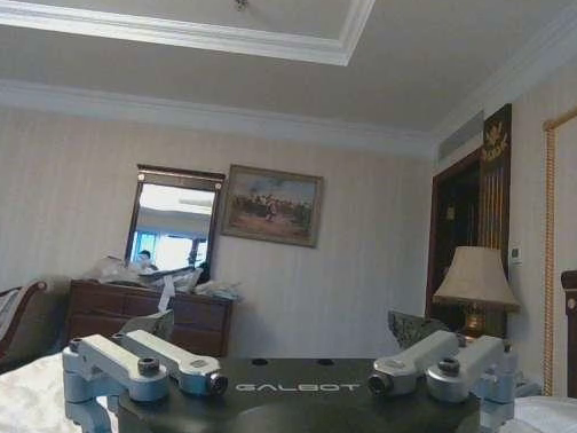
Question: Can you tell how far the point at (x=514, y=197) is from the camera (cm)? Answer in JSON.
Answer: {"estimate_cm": 268}

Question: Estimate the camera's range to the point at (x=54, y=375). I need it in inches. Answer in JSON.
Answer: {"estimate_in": 50}

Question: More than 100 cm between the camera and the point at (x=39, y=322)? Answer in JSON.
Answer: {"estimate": true}

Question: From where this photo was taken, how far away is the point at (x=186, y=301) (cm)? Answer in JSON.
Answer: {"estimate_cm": 316}

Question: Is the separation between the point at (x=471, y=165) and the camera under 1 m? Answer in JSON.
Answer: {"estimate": false}

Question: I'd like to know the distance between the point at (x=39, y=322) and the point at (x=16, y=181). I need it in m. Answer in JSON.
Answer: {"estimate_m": 1.36}

